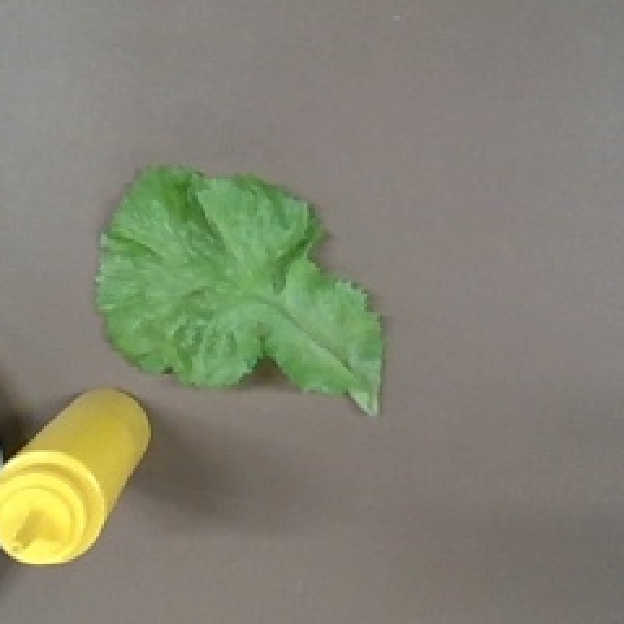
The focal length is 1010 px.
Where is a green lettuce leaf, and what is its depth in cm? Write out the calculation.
Position in the image: (214, 289)
Opposite edges: (101, 262), (371, 305)
Span in the image = sqrt((371 - 101)^2 + (305 - 262)^2) = 273 px
True span: about 14.4 cm
Depth = focal length * true span / span in the image = 1010 * 14.4 / 273 = 53.3 cm
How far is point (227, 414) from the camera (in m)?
0.545
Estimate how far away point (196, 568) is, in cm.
55.4
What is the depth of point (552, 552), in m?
0.550
